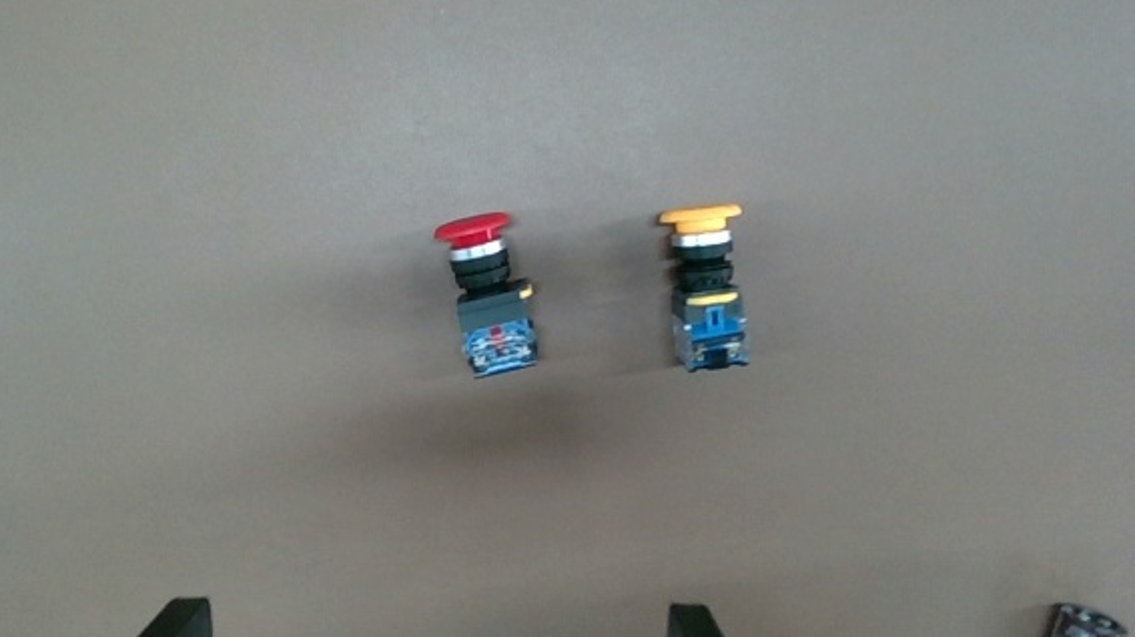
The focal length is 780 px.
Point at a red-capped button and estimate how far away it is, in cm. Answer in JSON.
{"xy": [474, 229], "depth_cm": 37.2}
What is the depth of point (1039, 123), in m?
0.388
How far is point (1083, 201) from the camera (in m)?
0.394
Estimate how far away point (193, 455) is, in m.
0.434
